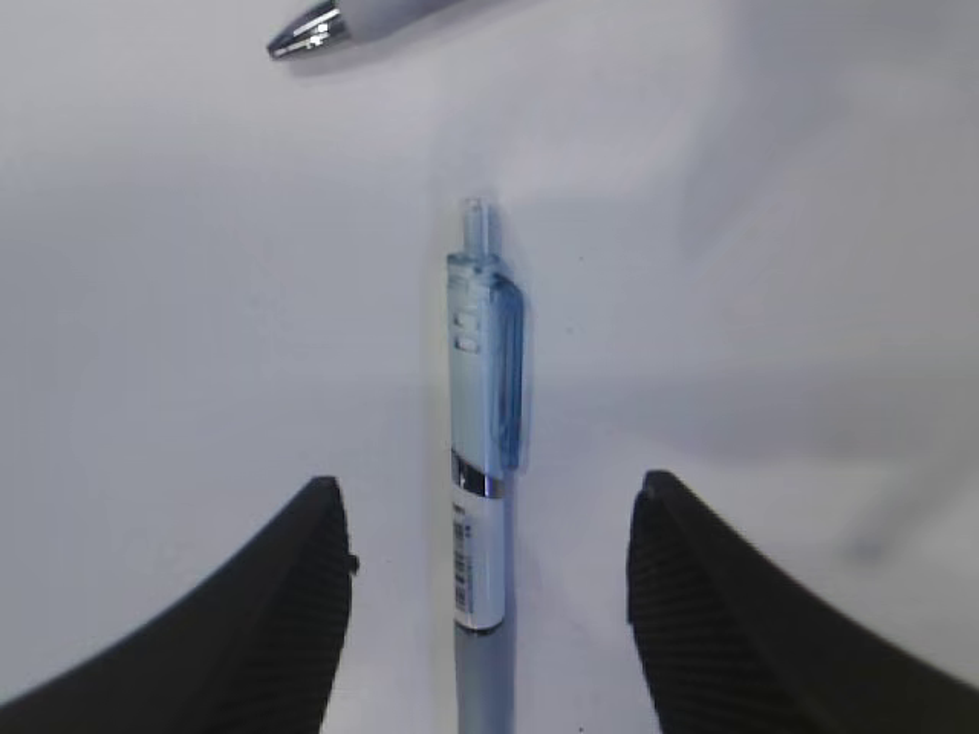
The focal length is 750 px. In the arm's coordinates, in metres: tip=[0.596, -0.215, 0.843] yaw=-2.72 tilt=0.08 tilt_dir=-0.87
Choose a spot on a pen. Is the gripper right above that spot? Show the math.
Pen: pixel (484, 297)
Spot straight below the gripper: (485, 399)
Gap right in the image ≈ 0.000 m
Gap up in the image ≈ 0.022 m
Image right, in the arm's axes = (cos(yaw), sin(yaw)) = (cos(-2.72), sin(-2.72)) = (-0.912, -0.409)
Image up, in the arm's axes = (-sin(yaw), cos(yaw)) = (0.409, -0.912)
Move = gap right × image right + gap up × image up = 0.000 × (-0.912, -0.409) + 0.022 × (0.409, -0.912) = (0.009, -0.020) m
Goal = tip + move = (0.596, -0.215) + (0.009, -0.020) = (0.605, -0.235) m
Length of the move = √(0.009² + (-0.020)²) = 0.022 m
Lined up (within 0.02 m)? 0.022 ≥ 0.02, so no
